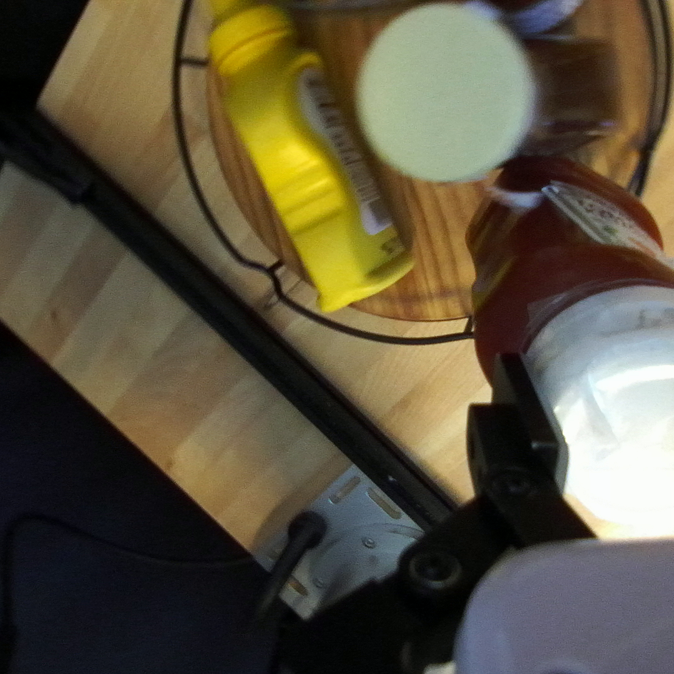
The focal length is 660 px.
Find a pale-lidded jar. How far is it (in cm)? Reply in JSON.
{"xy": [446, 93], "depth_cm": 13.8}
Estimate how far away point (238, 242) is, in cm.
40.8
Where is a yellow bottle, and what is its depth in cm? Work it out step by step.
Pixel: (312, 163)
Edge pixels: (253, 165), (340, 125)
Span in pixels = sqrt((340 - 253)**2 + (165 - 125)**2) = 96 px
True span ~ 4.3 cm
Distance = focal length * true span / span in pixels = 660 * 4.3 / 96 = 29.6 cm
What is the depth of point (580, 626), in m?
0.071
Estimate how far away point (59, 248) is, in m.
0.449
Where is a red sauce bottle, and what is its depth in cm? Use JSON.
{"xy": [578, 249], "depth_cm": 16.5}
